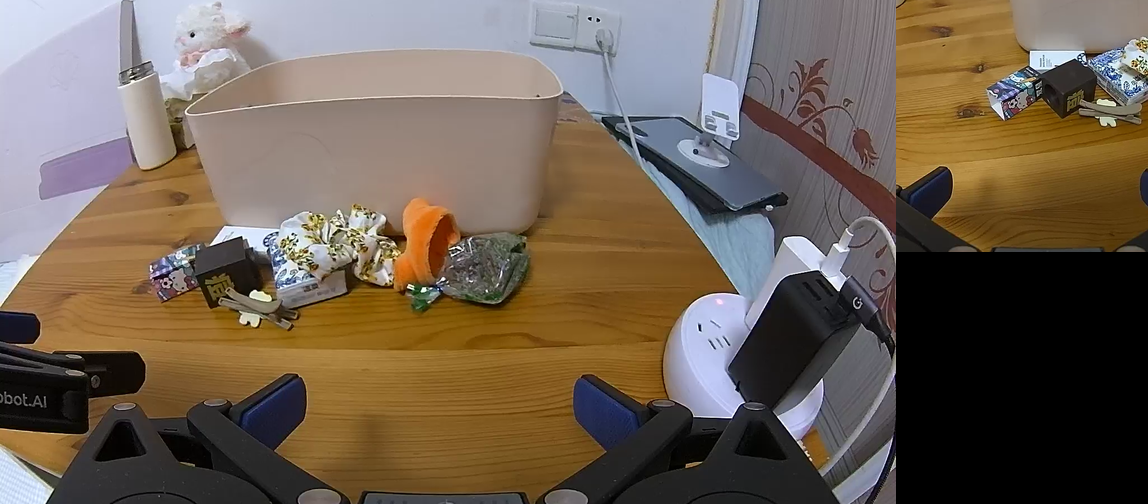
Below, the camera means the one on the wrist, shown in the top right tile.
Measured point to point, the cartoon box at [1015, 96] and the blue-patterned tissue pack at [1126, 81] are 10.2 cm apart.
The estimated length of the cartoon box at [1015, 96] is 5.0 cm.
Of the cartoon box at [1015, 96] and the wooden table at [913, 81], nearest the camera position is the cartoon box.
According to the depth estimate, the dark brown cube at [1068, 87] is 24.0 cm from the camera.
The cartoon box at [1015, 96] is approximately 3.4 cm in width.
